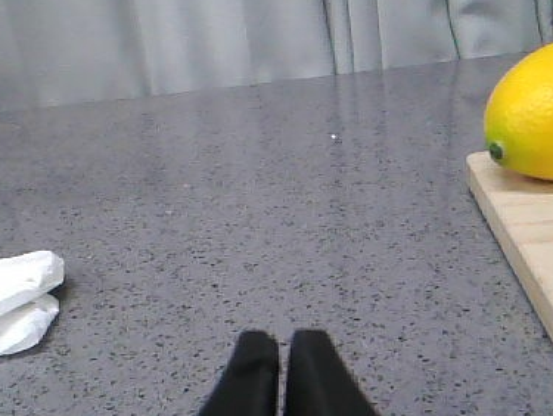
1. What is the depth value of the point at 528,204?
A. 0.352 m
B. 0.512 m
A
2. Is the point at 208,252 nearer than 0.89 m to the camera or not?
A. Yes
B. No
A
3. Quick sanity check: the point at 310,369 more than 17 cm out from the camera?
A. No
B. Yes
A
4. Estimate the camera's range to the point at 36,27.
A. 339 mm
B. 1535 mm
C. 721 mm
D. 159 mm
C
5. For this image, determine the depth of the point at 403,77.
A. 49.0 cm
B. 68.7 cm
B
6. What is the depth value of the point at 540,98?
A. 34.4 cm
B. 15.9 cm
A
